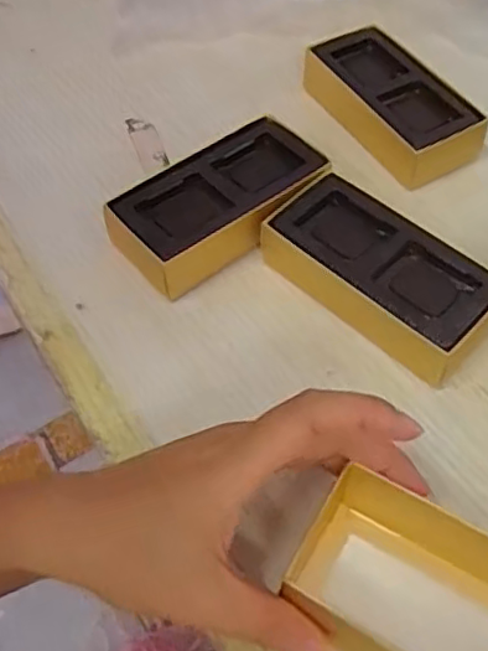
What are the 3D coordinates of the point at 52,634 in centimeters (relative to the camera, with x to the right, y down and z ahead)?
(-24.8, 39.9, 97.4)

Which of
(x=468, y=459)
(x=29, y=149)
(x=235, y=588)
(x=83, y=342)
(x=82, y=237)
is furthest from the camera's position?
(x=29, y=149)

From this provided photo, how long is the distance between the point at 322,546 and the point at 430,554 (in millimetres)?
44

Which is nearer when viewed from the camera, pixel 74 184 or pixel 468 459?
pixel 468 459

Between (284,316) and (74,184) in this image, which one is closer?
(284,316)

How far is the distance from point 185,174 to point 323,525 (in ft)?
0.636

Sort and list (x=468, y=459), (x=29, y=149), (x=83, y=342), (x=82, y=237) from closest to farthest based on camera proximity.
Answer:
(x=468, y=459)
(x=83, y=342)
(x=82, y=237)
(x=29, y=149)

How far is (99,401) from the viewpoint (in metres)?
0.343

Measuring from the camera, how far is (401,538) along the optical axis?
301 millimetres

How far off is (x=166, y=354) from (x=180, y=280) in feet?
0.124

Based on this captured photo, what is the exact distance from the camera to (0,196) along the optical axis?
1.369ft

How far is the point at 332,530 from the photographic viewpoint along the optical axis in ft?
0.997

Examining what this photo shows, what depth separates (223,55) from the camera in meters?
0.496

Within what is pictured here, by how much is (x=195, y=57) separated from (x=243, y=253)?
0.629ft

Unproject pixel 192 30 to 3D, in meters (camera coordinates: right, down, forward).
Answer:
(-0.037, -0.214, 0.504)

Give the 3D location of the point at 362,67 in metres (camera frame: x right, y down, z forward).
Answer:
(0.076, -0.165, 0.444)

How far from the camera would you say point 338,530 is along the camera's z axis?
0.304 meters

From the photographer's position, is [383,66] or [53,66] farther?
[53,66]

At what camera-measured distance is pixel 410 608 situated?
0.952ft

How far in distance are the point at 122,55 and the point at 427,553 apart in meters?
0.381

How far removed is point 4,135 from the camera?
452mm

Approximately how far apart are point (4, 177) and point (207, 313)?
0.165 meters

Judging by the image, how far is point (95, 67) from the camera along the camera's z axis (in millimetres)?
492
